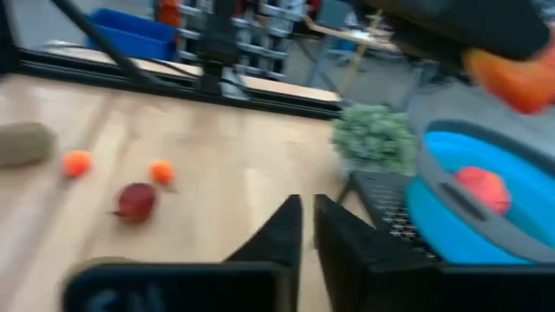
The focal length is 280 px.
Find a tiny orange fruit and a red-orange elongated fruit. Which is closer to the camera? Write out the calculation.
Tiny orange fruit: at (78, 159), depth: about 37.2 cm
Red-orange elongated fruit: at (519, 81), depth: about 10.9 cm
Comparison: 10.9 < 37.2
Closer: red-orange elongated fruit
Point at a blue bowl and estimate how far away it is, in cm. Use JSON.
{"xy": [460, 151], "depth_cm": 31.8}
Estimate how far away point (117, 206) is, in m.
0.329
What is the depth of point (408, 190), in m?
0.282
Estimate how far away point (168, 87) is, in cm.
59.0
